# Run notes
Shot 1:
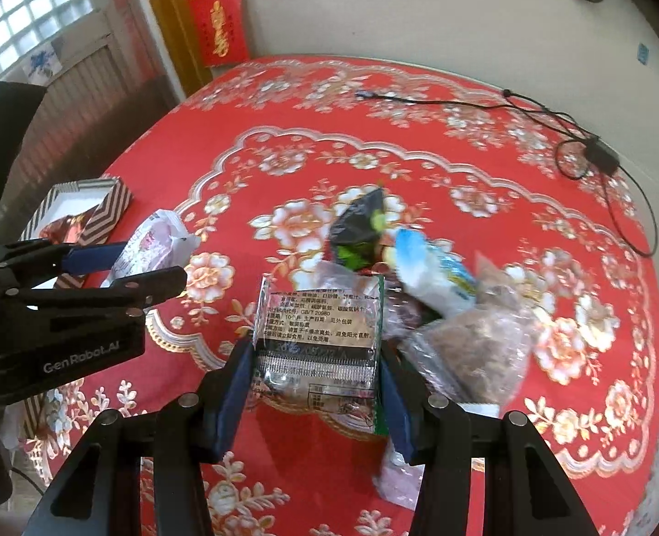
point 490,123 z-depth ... 12.5in
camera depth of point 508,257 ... 8.3in
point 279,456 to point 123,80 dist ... 29.7in
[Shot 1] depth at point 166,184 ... 11.2in
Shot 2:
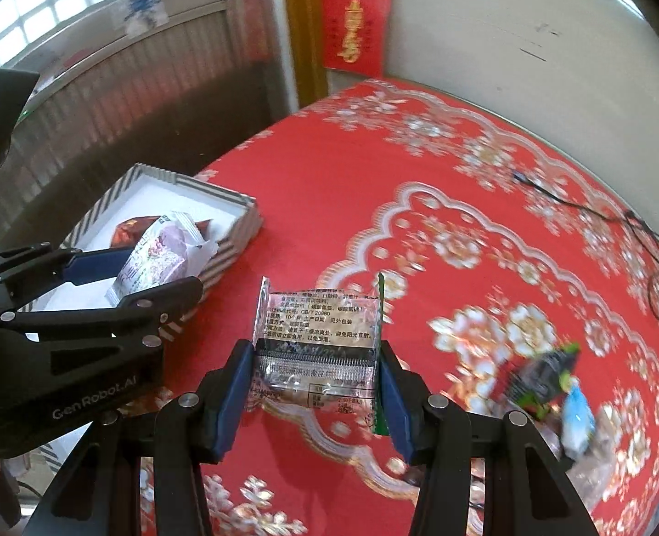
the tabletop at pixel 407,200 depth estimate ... 11.2in
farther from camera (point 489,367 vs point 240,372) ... Point 489,367
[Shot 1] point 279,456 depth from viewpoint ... 5.8in
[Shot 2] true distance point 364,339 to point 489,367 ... 6.0in
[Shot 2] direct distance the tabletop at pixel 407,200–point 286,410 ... 9.0in
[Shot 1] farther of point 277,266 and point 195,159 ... Point 195,159
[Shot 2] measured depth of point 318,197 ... 11.4in
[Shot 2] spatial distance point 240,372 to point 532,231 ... 12.8in
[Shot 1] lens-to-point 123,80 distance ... 16.1in
